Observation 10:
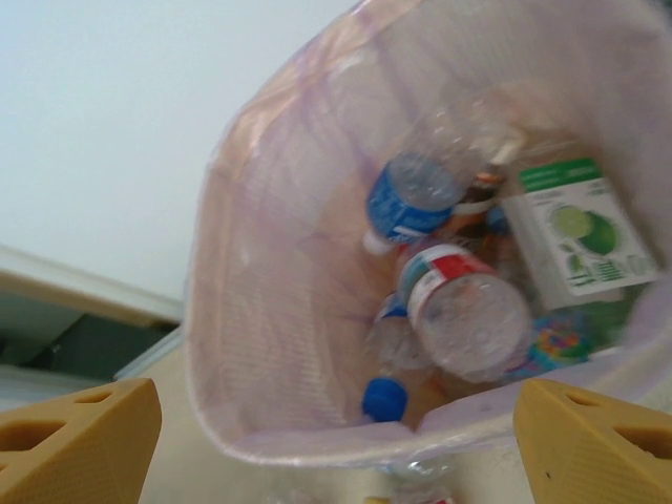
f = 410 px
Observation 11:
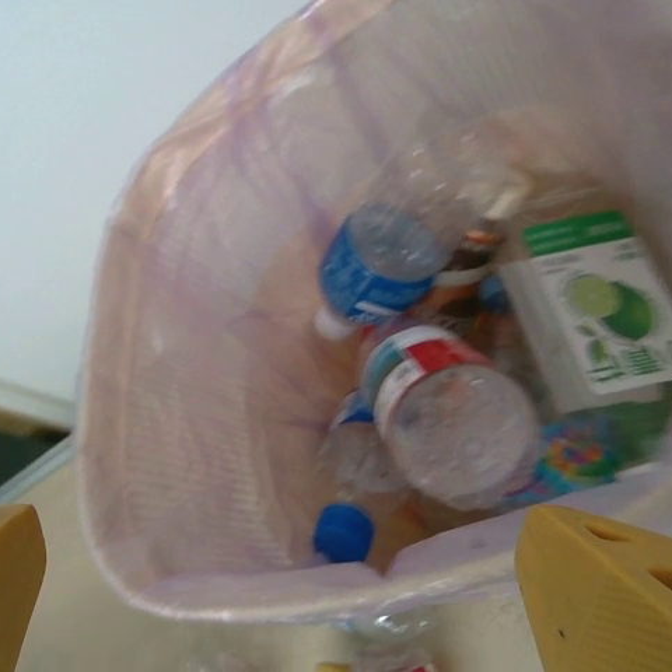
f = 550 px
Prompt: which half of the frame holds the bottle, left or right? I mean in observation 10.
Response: right

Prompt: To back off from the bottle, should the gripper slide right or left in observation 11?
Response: left

